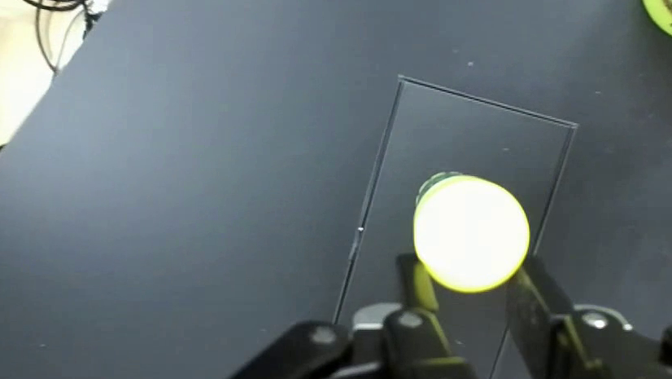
[INFO] sensor-to-surface at (53, 98) distance: 44.4 centimeters
[INFO] the surface at (287, 143) z distance from camera: 42.4 centimeters
[INFO] point-to-point distance the surface at (53, 98)–the surface at (525, 57): 33.2 centimeters
[INFO] the surface at (141, 332) camera depth: 45.4 centimeters
[INFO] point-to-point distance the surface at (287, 143)–the surface at (141, 332): 18.4 centimeters
